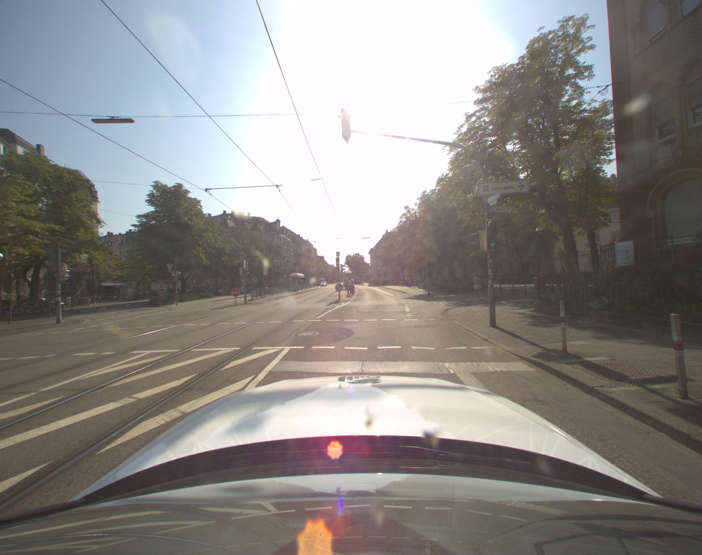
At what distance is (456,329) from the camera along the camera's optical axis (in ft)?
25.0

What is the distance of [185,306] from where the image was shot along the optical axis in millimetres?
23584

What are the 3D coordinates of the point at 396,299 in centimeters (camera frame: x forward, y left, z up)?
(1995, -310, -173)

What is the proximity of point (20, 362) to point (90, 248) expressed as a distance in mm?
31480

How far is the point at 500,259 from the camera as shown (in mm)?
52980

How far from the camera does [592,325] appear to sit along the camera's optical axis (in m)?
6.62

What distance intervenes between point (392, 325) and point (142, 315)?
1634 cm

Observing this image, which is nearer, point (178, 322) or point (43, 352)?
point (43, 352)

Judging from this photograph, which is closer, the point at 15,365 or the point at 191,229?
the point at 15,365

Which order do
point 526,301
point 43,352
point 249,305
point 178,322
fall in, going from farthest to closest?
point 249,305 → point 526,301 → point 178,322 → point 43,352

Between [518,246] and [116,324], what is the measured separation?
152 ft

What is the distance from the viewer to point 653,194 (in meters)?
10.5

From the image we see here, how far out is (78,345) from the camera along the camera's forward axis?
7.62 m

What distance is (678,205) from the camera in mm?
9924

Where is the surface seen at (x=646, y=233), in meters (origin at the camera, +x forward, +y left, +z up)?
(10.78, -11.93, 1.73)

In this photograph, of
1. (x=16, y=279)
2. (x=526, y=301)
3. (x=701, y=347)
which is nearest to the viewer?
(x=701, y=347)

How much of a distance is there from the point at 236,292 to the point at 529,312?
727 inches

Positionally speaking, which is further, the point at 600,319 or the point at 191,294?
the point at 191,294

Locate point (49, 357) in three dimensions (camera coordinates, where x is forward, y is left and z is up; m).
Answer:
(6.03, 7.03, -1.84)

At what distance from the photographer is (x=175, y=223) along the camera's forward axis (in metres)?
30.1

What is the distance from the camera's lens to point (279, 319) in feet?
35.4

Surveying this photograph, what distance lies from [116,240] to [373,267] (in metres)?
78.1

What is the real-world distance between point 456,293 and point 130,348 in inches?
873
